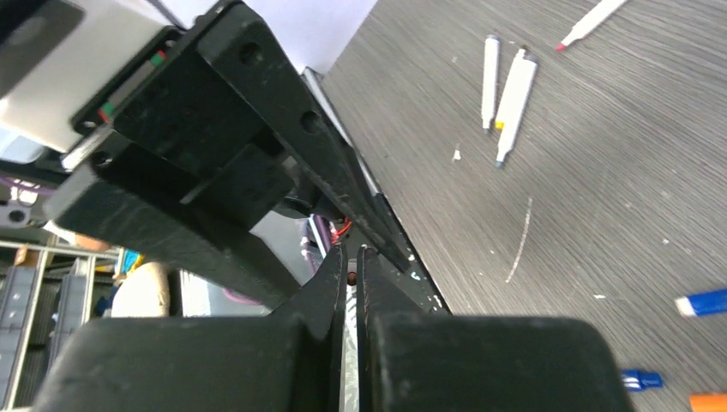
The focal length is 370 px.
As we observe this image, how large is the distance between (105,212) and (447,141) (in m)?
0.352

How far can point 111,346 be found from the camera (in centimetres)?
3.2

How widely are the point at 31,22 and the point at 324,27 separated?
59.0 centimetres

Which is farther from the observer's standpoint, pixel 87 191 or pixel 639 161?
pixel 639 161

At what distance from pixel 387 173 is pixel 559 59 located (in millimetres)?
219

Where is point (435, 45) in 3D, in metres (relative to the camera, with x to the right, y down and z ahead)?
(0.095, -0.205, 0.460)

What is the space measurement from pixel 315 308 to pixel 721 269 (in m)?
0.281

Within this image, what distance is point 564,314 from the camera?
0.952ft

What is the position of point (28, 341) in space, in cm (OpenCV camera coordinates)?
(-278.6, 110.1, 309.7)

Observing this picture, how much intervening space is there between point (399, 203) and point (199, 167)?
0.316 metres

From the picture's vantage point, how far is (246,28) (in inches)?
4.54

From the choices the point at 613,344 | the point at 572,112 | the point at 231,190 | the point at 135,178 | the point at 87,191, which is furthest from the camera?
the point at 572,112

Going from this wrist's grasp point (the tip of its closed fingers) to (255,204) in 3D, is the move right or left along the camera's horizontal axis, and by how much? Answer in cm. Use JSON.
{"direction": "left", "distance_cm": 4.8}

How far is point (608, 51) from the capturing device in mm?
310

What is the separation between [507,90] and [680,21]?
5.19 inches

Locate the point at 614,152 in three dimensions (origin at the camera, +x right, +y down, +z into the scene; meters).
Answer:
(0.202, -0.046, 0.290)

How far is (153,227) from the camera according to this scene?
5.15 inches

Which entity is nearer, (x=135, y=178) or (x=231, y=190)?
(x=135, y=178)

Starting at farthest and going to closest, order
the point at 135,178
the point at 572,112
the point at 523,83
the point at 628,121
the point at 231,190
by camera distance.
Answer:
the point at 523,83 → the point at 572,112 → the point at 628,121 → the point at 231,190 → the point at 135,178

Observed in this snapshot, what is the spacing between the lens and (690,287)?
0.240 meters

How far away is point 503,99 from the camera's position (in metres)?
0.365

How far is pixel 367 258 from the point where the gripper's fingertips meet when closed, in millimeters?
27

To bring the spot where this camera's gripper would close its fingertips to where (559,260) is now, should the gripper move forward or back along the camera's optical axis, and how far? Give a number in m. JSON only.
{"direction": "forward", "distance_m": 0.152}

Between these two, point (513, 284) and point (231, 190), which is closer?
point (231, 190)

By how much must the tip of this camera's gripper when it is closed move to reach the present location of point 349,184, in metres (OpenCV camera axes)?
(-0.001, -0.029, 0.002)

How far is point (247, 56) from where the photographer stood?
0.121 metres

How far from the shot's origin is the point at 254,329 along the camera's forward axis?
0.110ft
